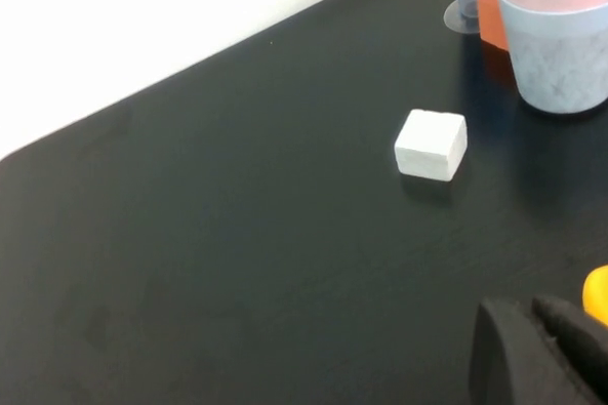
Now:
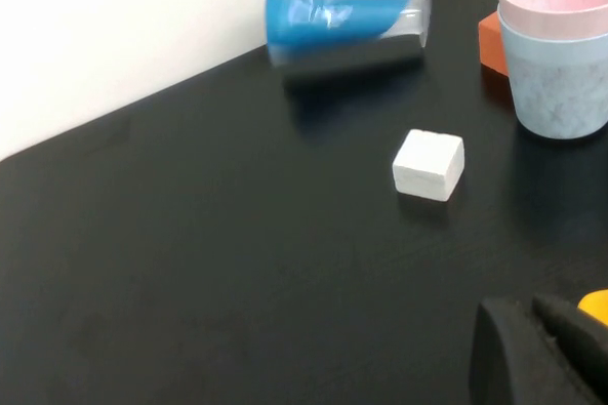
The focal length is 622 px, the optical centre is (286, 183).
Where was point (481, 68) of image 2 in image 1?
[481, 44]
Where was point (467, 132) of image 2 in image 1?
[469, 110]
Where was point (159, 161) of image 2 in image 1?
[161, 151]
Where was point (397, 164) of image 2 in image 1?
[399, 146]
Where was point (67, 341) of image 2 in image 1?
[75, 335]
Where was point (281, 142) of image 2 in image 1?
[282, 127]
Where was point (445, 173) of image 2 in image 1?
[448, 153]
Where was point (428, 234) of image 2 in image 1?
[431, 214]
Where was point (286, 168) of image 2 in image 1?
[288, 154]
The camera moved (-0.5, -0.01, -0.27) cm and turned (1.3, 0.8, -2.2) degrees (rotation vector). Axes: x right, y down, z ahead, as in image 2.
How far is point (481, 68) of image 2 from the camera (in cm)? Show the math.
In image 1: (481, 44)
Lens distortion: small
With the camera's turn undone = (481, 44) rotated by (-1.3, -0.8, 2.2) degrees = (475, 67)
Disparity in x = 475 - 481 = -6 px, too small to triangulate
Depth: about 50.3 cm
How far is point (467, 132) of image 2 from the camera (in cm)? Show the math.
In image 1: (469, 110)
Lens distortion: small
With the camera's turn undone = (469, 110) rotated by (-1.3, -0.8, 2.2) degrees = (462, 131)
Disparity in x = 462 - 467 = -5 px, too small to triangulate
Depth: about 45.3 cm
